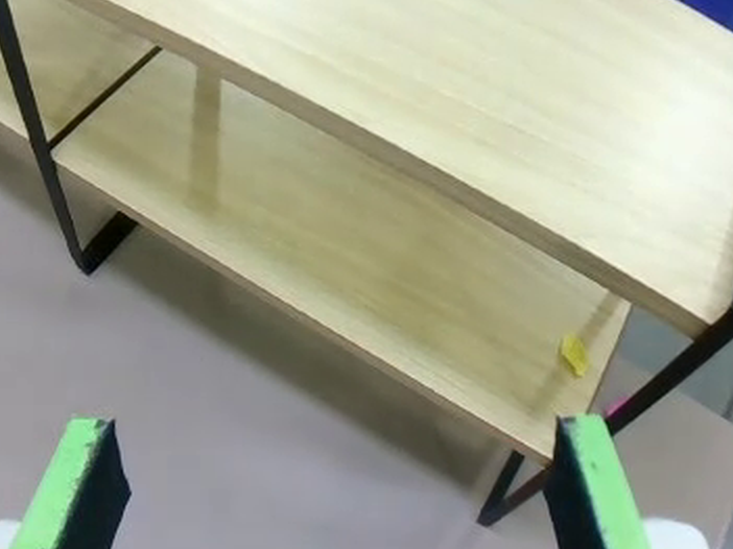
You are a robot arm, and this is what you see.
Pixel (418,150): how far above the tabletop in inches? 13.3 in
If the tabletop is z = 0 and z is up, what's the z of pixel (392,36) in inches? 13.4 in
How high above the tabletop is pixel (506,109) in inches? 13.4 in
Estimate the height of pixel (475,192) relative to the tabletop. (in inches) 13.2 in
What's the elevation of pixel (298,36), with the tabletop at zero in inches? 13.4 in
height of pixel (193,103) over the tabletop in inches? 6.3 in
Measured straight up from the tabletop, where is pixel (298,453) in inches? 0.0 in
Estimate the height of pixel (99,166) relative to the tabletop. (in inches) 6.3 in
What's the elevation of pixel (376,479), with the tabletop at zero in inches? 0.0 in
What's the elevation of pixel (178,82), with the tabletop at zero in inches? 6.3 in
